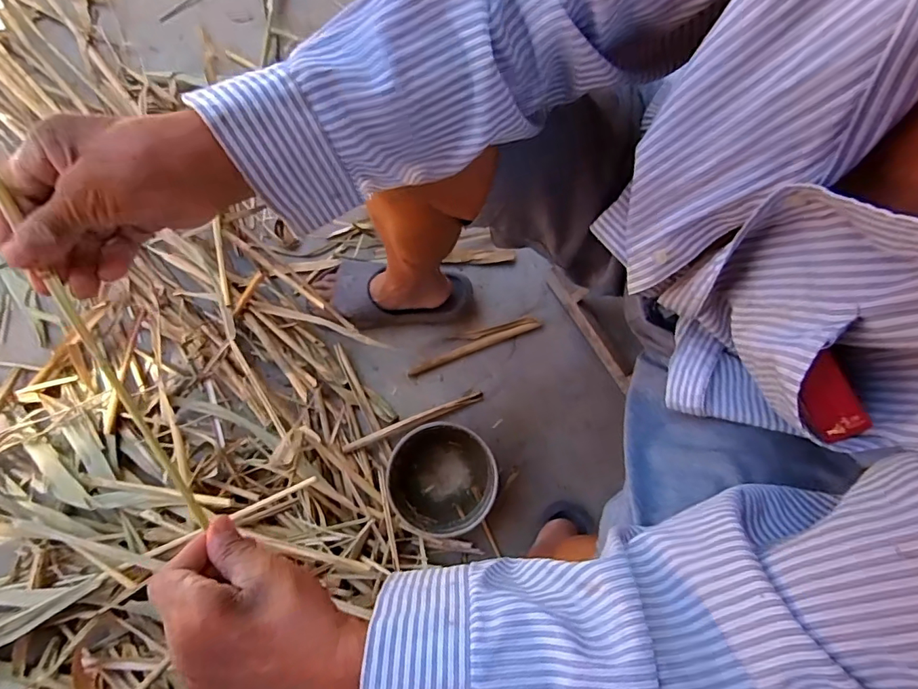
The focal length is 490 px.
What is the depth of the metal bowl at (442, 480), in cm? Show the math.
Endpoints: (442, 421), (442, 538)
True size ≈ 17.7 cm
Size in the image = 538 - 421 = 117 px
Distance from the camera = focal length * true size / size in the image = 490 * 17.7 / 117 = 74.1 cm
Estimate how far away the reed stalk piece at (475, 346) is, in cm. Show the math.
Endpoints: (407, 372), (538, 320)
True size ≈ 23.8 cm
Size in the image = sqrt((538 - 407)^2 + (372 - 320)^2) = 141 px
Distance from the camera = focal length * true size / size in the image = 490 * 23.8 / 141 = 82.7 cm
